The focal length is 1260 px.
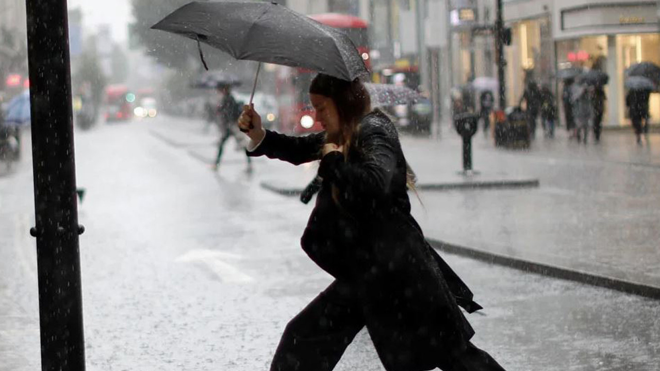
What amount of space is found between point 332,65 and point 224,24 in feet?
1.95

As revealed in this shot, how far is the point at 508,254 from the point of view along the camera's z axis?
10.3m

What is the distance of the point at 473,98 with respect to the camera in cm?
4262

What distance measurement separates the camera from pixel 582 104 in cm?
3011

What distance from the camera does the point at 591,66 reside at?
3559 cm

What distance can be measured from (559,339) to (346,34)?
2977 mm

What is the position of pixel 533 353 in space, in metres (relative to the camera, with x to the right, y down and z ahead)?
(1.11, 0.92, 6.90)

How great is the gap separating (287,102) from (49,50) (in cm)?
3891

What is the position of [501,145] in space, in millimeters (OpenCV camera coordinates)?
(4031, -952, 29672)

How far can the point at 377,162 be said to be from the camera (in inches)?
163

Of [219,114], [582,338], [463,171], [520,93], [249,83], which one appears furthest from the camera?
[249,83]

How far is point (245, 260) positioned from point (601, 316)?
13.1ft

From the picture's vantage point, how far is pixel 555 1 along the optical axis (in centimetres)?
4072

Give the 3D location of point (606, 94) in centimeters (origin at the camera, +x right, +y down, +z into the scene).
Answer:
(819, -269, 3738)

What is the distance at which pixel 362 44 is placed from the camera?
119ft

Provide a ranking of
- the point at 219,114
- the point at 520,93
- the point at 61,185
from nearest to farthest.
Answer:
1. the point at 61,185
2. the point at 219,114
3. the point at 520,93

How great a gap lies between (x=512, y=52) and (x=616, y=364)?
134 ft

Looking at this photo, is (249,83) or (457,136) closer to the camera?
(457,136)

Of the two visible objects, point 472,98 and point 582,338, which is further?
point 472,98

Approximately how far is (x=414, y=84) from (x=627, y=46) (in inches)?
306

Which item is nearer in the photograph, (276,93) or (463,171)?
(463,171)

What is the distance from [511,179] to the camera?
18234 mm

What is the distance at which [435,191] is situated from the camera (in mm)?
17781
